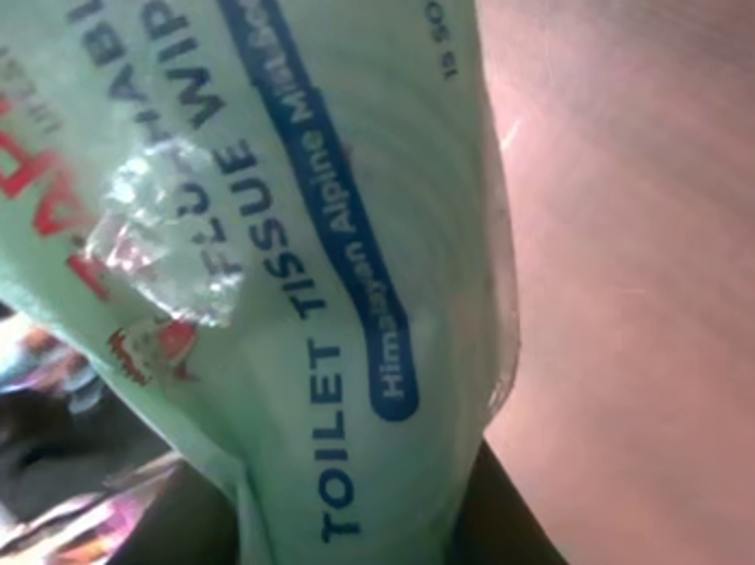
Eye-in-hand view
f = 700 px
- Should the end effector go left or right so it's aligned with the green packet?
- Left.
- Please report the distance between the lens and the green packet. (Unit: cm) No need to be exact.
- 7 cm.
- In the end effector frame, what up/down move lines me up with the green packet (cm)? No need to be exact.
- Up by 6 cm.
